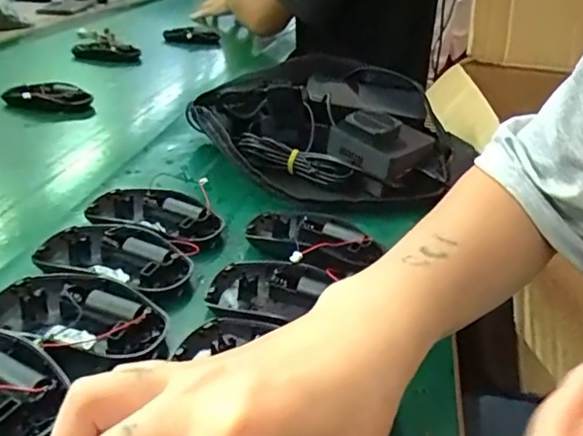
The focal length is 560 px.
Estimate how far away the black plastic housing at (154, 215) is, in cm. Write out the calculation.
Endpoints: (93, 200), (224, 227)
Actual span ≈ 10.1 cm
Apparent span = √((224 - 93)² + (227 - 200)²) = 134 px
Distance = focal length · actual span / apparent span = 560 · 10.1 / 134 = 42.2 cm
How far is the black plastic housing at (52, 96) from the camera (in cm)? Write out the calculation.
Endpoints: (1, 95), (92, 95)
Actual span ≈ 10.4 cm
Apparent span = 92 - 1 = 91 px
Distance = focal length · actual span / apparent span = 560 · 10.4 / 91 = 64.0 cm
